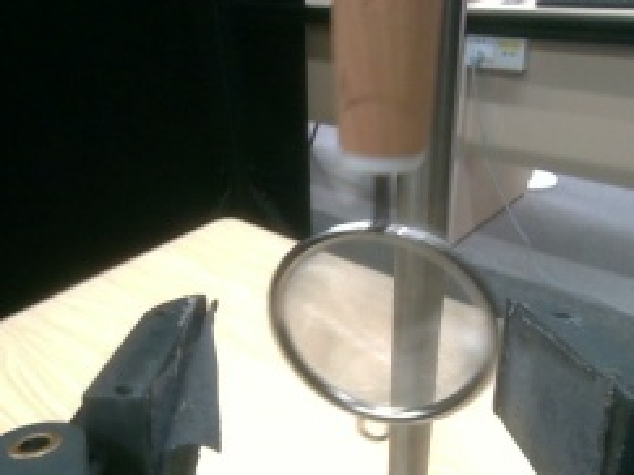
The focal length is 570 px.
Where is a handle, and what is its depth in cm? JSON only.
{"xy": [384, 14], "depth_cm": 11.0}
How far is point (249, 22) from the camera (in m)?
1.422
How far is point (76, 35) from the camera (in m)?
1.111
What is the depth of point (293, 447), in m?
0.420
